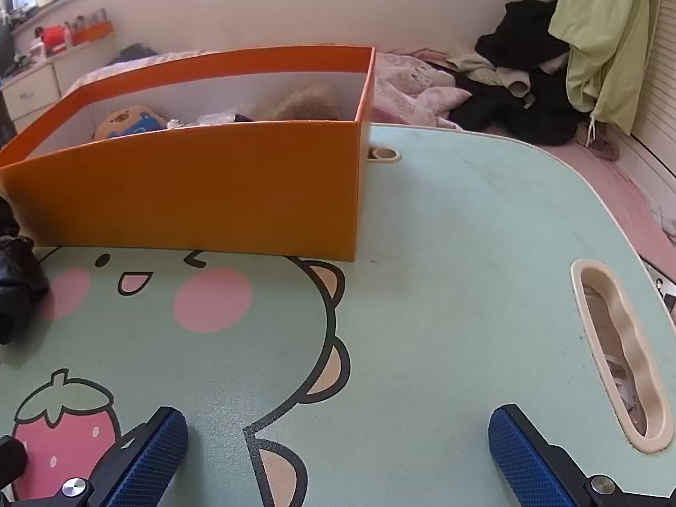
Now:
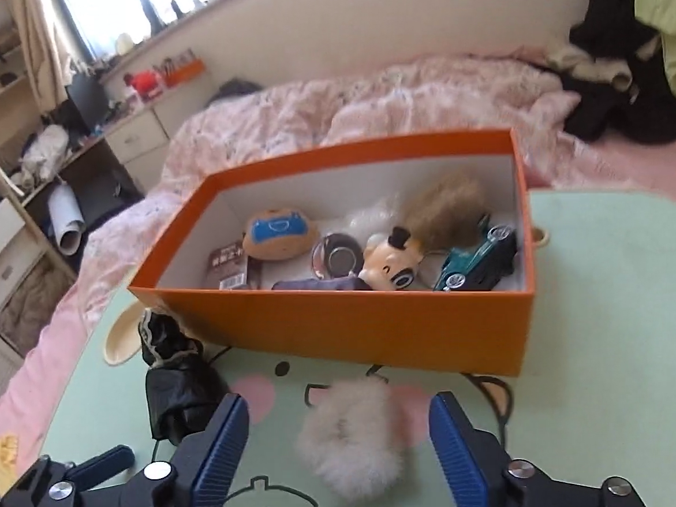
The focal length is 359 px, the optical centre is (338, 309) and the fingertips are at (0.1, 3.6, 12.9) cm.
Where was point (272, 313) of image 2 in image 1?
[93, 179]
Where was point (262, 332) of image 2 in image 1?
[88, 215]
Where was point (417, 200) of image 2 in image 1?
[266, 106]
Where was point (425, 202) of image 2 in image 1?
[274, 105]
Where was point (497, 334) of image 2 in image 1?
[316, 189]
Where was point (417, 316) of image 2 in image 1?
[229, 163]
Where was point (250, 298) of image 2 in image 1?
[77, 155]
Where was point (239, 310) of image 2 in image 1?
[68, 179]
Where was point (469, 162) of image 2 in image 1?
[325, 75]
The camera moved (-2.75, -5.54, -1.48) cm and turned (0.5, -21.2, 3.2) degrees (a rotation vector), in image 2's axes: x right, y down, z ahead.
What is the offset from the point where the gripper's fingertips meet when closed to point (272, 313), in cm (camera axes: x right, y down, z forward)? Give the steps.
Same point in image 1: (93, 179)
Lens distortion: too large to triangulate
Depth by eye: about 17.1 cm
Right of the camera = (x - centre x) * depth / focal length = (272 - 338) * 17.1 / 359 = -3.1 cm
Down from the camera = (y - centre y) * depth / focal length = (313 - 309) * 17.1 / 359 = 0.2 cm
From the fingertips = (right, down, depth) - fingertips = (-3.1, 0.2, 17.1) - (0.1, 3.6, 12.9) = (-3.2, -3.4, 4.2) cm
Between the fingers? no
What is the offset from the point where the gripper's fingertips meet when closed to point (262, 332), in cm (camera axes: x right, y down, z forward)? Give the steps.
Same point in image 1: (88, 215)
Lens distortion: too large to triangulate
Depth by eye: about 19.7 cm
Right of the camera = (x - centre x) * depth / focal length = (262 - 338) * 19.7 / 359 = -4.2 cm
Down from the camera = (y - centre y) * depth / focal length = (332 - 309) * 19.7 / 359 = 1.3 cm
From the fingertips = (right, down, depth) - fingertips = (-4.2, 1.3, 19.7) - (0.1, 3.6, 12.9) = (-4.3, -2.3, 6.8) cm
Between the fingers? no
